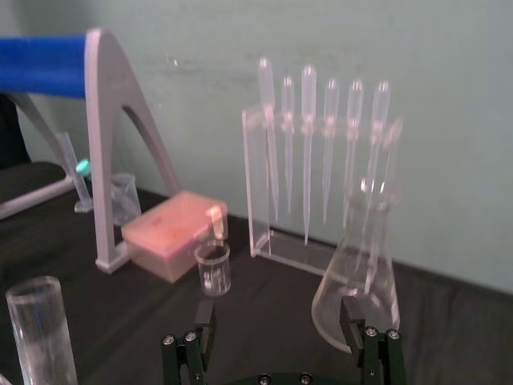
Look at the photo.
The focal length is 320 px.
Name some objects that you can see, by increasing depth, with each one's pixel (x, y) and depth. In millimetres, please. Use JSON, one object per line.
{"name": "clear plastic pipette", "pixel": [381, 103], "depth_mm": 283}
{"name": "clear plastic pipette", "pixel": [354, 107], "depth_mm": 297}
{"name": "clear plastic pipette", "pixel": [332, 94], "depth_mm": 299}
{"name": "clear plastic pipette", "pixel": [309, 80], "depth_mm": 303}
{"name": "clear plastic pipette", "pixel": [265, 77], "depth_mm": 319}
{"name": "blue and white stand", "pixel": [93, 66], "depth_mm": 332}
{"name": "pink plastic box", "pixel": [163, 241], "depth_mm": 369}
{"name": "clear plastic beaker", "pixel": [212, 257], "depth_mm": 370}
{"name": "clear acrylic pipette rack", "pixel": [276, 232], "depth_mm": 457}
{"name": "clear plastic beaker", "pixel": [126, 205], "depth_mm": 493}

